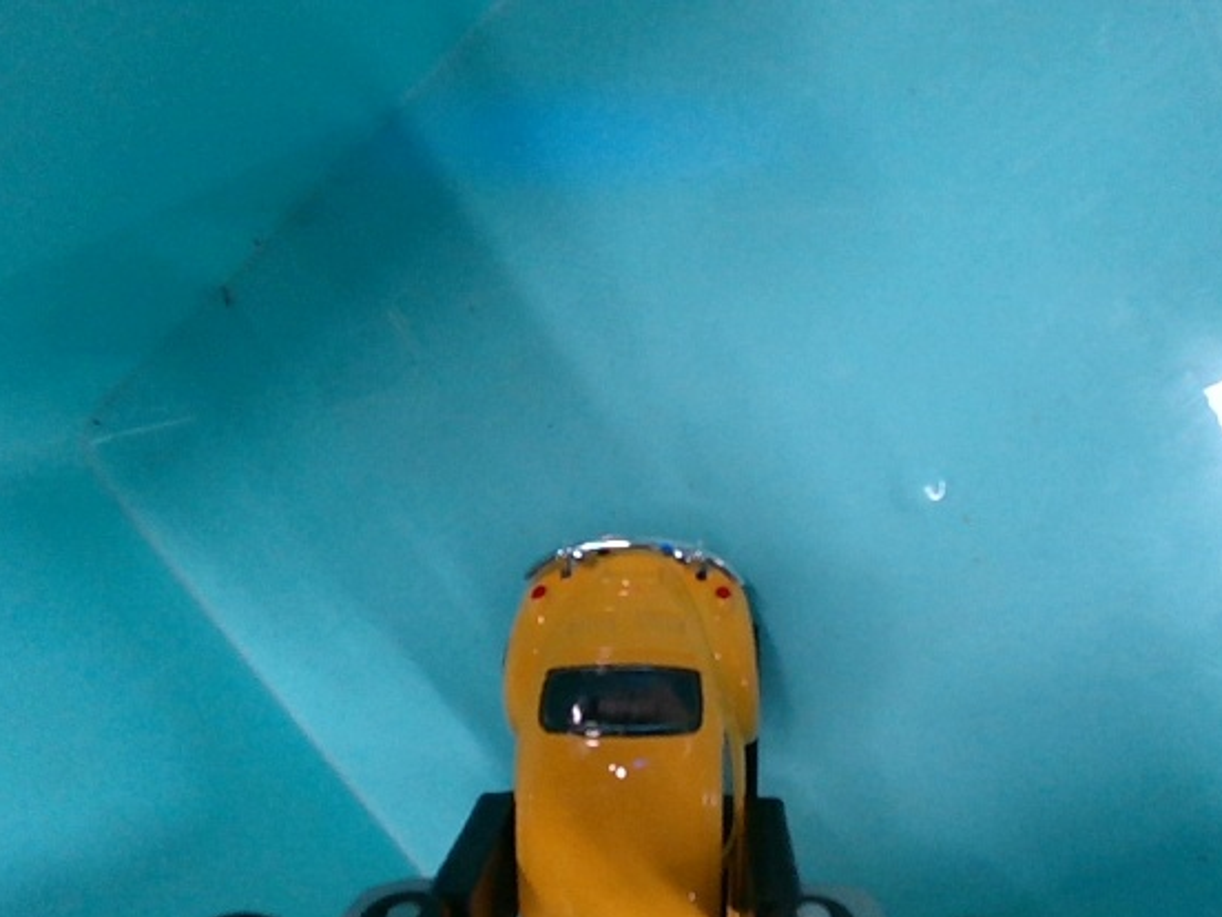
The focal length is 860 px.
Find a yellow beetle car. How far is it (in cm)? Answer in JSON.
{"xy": [629, 658], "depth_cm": 13.8}
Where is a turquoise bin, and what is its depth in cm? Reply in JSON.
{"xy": [975, 315], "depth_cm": 14.5}
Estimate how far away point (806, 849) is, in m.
0.18
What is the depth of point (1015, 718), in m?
0.17
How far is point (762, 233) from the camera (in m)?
0.15
